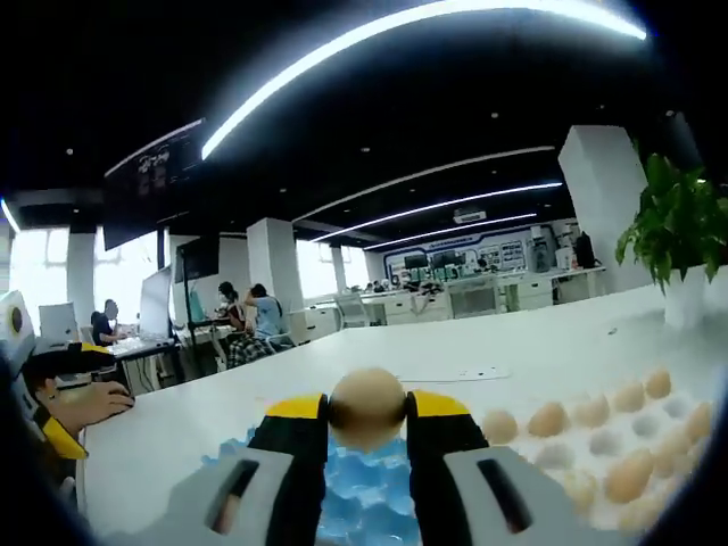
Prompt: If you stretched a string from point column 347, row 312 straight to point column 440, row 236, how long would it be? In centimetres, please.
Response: Around 316.4 cm

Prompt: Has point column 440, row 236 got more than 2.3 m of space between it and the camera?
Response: Yes

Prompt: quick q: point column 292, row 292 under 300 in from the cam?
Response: Yes

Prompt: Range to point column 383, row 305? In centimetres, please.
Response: Around 291.8 cm

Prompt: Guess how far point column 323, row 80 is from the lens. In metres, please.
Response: Around 1.505 m

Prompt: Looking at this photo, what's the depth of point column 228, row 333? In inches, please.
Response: Around 76.9 in

